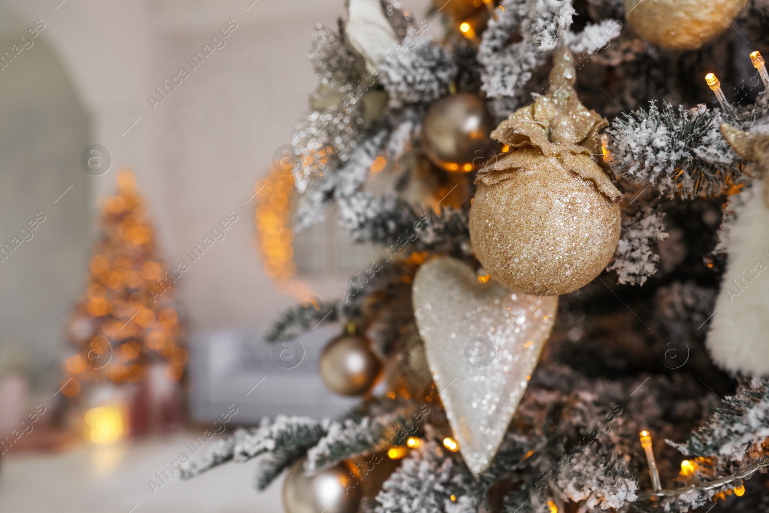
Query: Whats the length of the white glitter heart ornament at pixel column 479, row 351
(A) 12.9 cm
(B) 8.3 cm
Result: (A)
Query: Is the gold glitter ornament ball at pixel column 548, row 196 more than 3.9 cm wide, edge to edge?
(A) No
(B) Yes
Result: (B)
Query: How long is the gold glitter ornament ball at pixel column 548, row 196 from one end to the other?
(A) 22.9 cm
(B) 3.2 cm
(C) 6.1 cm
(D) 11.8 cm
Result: (D)
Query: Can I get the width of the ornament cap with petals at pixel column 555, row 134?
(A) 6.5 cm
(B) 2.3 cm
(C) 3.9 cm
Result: (A)
